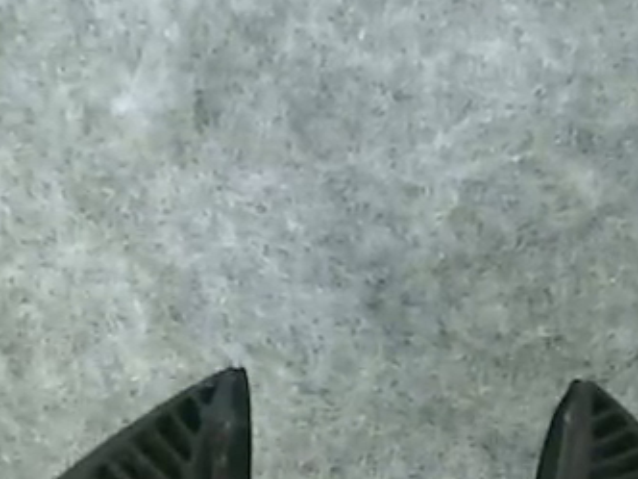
the surface at (x=585, y=306) depth estimate	166 millimeters
depth to the surface at (x=160, y=124)	161 millimeters
the surface at (x=364, y=85) distance from viewpoint	163 millimeters
the surface at (x=485, y=64) depth	164 millimeters
camera-to-surface at (x=368, y=335) distance	165 millimeters
camera-to-surface at (x=62, y=362) distance	162 millimeters
